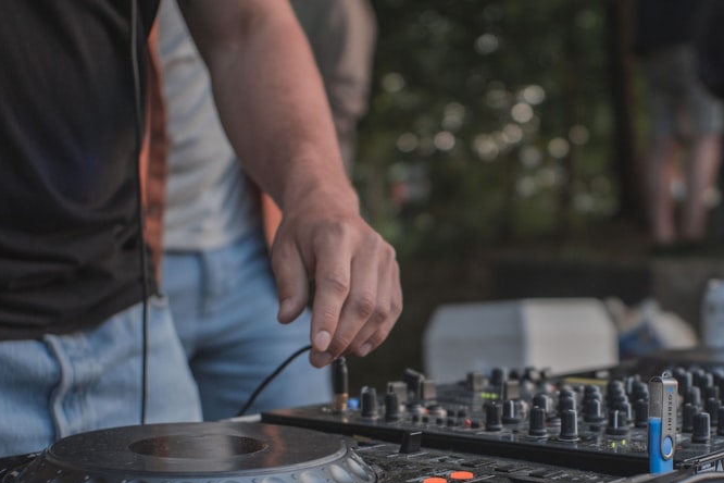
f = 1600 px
Operator: Would you say the jog wheel platter at (196, 471) sits under 200 cm away from the camera? Reply YES or NO.
Robot: YES
Operator: How far is pixel (191, 228) from me, looking through this camera? Report lengths in centimeters.
Robot: ~188.8 cm
Operator: Can you tell how far pixel (374, 301) is from the camera? Report lengths in centimeters.
Robot: ~119.3 cm
Operator: In terms of depth, which comes first from the camera: pixel (162, 480) or pixel (115, 304)?
Robot: Pixel (162, 480)
Operator: The jog wheel platter at (196, 471) and pixel (191, 228): distance? Report lengths in centimeters.
Robot: ~94.0 cm
Operator: I'm wondering how far pixel (162, 480) is from pixel (374, 301). Report lengths in centimeters.
Robot: ~26.2 cm
